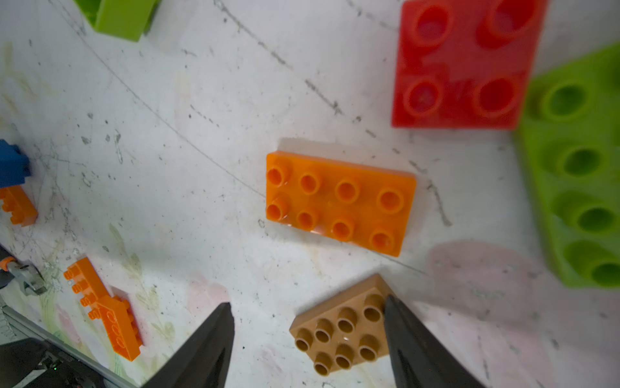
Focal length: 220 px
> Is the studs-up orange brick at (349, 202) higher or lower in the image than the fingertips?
higher
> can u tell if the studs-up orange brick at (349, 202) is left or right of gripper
right
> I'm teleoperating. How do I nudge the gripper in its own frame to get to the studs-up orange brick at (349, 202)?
right by 16 mm, then up by 45 mm, then forward by 12 mm
